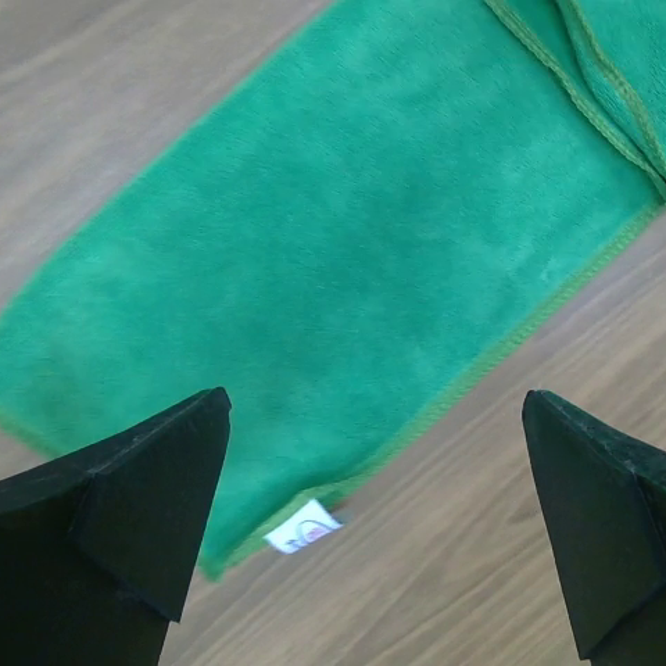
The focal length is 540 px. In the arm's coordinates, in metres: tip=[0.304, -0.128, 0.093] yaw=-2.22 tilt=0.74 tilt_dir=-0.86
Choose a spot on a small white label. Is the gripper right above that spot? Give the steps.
Small white label: at (311, 523)
Spot straight below the gripper: (346, 348)
Offset right in the picture ~ -0.017 m
Offset up in the picture ~ -0.070 m
Picture right, in the arm's axes = (cos(yaw), sin(yaw)) = (cos(-2.22), sin(-2.22)) = (-0.605, -0.797)
Picture up, in the arm's axes = (-sin(yaw), cos(yaw)) = (0.797, -0.605)
Move = offset right * picture right + offset up * picture up = -0.017 * (-0.605, -0.797) + (-0.070) * (0.797, -0.605) = (-0.046, 0.056) m
Target = tip + move = (0.304, -0.128) + (-0.046, 0.056) = (0.258, -0.072) m
Length of the move = sqrt((-0.046)**2 + 0.056**2) = 0.072 m
Lined up (within 0.02 m)? 0.072 >= 0.02, so no
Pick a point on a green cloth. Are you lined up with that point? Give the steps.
Green cloth: at (351, 239)
Spot straight below the gripper: (346, 348)
Offset right in the picture ~ 0.003 m
Offset up in the picture ~ 0.045 m
Picture right, in the arm's axes = (cos(yaw), sin(yaw)) = (cos(-2.22), sin(-2.22)) = (-0.605, -0.797)
Picture up, in the arm's axes = (-sin(yaw), cos(yaw)) = (0.797, -0.605)
Move = offset right * picture right + offset up * picture up = 0.003 * (-0.605, -0.797) + 0.045 * (0.797, -0.605) = (0.034, -0.030) m
Target = tip + move = (0.304, -0.128) + (0.034, -0.030) = (0.338, -0.158) m
Length of the move = sqrt(0.034**2 + (-0.030)**2) = 0.045 m
Lined up (within 0.02 m)? 0.045 >= 0.02, so no
